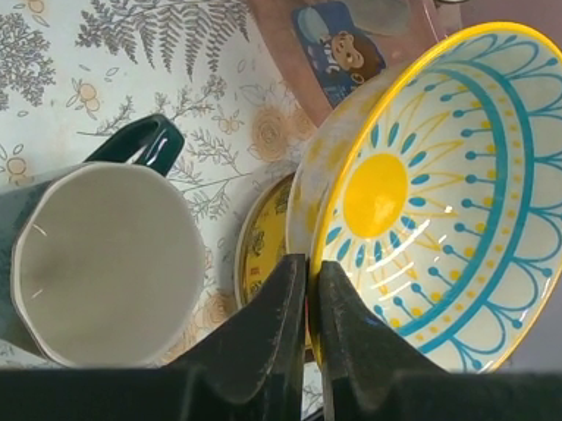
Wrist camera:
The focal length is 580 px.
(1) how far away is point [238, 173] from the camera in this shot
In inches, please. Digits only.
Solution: 16.8
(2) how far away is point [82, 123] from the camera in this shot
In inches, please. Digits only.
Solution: 13.4
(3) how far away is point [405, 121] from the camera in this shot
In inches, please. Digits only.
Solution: 7.7
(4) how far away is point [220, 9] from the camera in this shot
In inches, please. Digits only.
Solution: 16.4
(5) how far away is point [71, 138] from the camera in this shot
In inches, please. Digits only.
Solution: 13.1
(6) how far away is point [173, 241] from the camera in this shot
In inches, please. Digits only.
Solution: 10.0
